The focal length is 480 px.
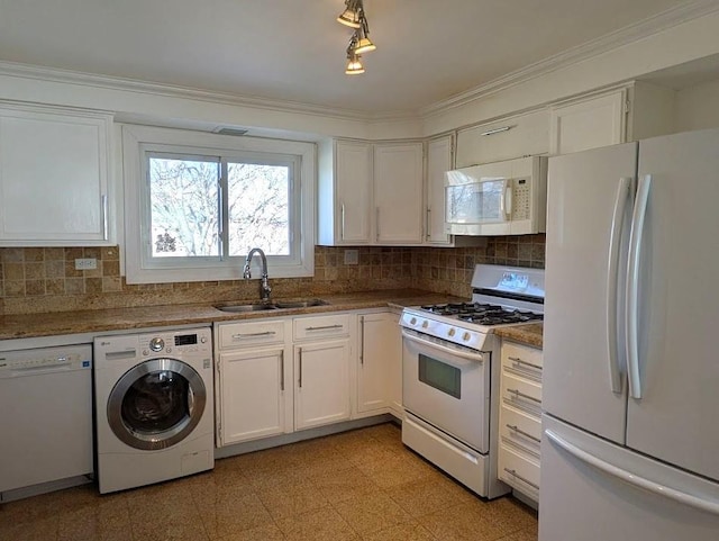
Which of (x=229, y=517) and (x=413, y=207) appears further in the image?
(x=413, y=207)

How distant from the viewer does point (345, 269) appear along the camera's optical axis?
4066 millimetres

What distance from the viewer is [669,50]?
2.08 m

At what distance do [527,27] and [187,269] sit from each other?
8.64ft

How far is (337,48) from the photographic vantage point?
2.40m

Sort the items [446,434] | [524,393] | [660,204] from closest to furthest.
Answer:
[660,204] < [524,393] < [446,434]

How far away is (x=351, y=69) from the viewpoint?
2.02m

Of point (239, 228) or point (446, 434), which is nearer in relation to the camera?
point (446, 434)

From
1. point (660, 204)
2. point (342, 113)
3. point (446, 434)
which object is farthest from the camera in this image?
point (342, 113)

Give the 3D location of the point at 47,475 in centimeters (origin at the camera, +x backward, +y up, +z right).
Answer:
(-260, -111, -169)

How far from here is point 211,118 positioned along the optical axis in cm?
317

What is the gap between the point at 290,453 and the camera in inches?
125

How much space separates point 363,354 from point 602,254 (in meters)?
2.06

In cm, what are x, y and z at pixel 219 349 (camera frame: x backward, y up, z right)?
(-298, -49, -87)

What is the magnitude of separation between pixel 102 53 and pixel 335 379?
2.39 meters

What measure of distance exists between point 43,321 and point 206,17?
1.92 m

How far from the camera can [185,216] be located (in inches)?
138

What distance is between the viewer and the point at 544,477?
2029 millimetres

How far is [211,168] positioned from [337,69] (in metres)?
1.36

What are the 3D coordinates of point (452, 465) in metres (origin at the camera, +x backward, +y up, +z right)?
(-2.81, -1.14, 0.54)

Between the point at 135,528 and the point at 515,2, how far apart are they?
294cm

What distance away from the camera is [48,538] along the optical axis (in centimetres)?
228

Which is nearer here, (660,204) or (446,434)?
(660,204)
